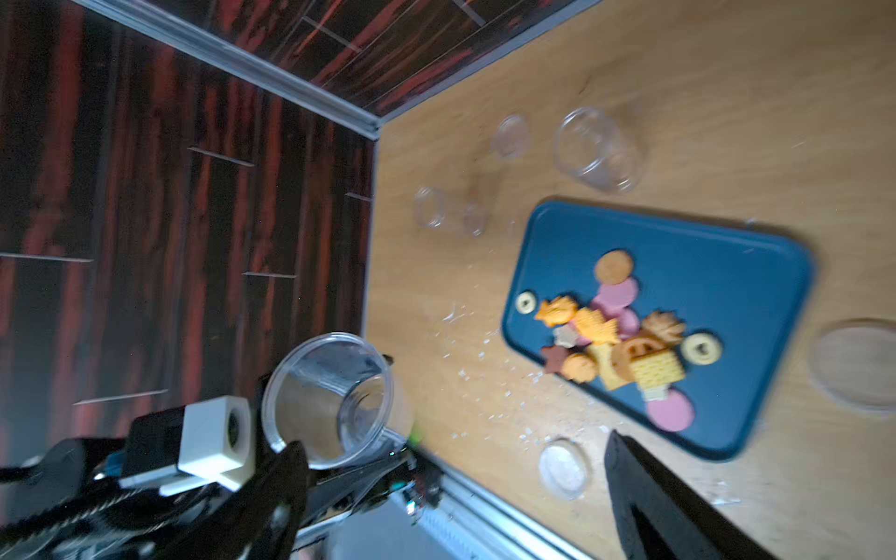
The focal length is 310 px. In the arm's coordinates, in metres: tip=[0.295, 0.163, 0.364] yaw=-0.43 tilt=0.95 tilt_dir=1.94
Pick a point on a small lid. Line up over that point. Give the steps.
Small lid: at (564, 471)
Where the gripper would land: (680, 364)
Error right in the image: about -0.145 m
Error up in the image: about -0.148 m
Image right, in the arm's axes = (cos(yaw), sin(yaw)) = (cos(-0.43), sin(-0.43)) = (0.909, -0.417)
Image up, in the arm's axes = (-sin(yaw), cos(yaw)) = (0.417, 0.909)
Move = error right * image right + error up * image up = -0.145 * (0.909, -0.417) + (-0.148) * (0.417, 0.909) = (-0.194, -0.074) m
New position = tip + move = (0.295, 0.163) + (-0.194, -0.074) = (0.101, 0.089) m
Length of the move = sqrt((-0.194)^2 + (-0.074)^2) = 0.208 m
Lined up before moving (within 0.02 m)? 0.208 >= 0.02, so no
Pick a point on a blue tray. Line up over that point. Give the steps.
Blue tray: at (732, 278)
Where the gripper would land: (680, 364)
Error right in the image: about 0.048 m
Error up in the image: about 0.083 m
Image right, in the arm's axes = (cos(yaw), sin(yaw)) = (cos(-0.43), sin(-0.43)) = (0.909, -0.417)
Image up, in the arm's axes = (-sin(yaw), cos(yaw)) = (0.417, 0.909)
Move = error right * image right + error up * image up = 0.048 * (0.909, -0.417) + 0.083 * (0.417, 0.909) = (0.078, 0.055) m
New position = tip + move = (0.295, 0.163) + (0.078, 0.055) = (0.373, 0.218) m
Length of the move = sqrt(0.078^2 + 0.055^2) = 0.095 m
Lined up before moving (within 0.02 m)? 0.095 >= 0.02, so no
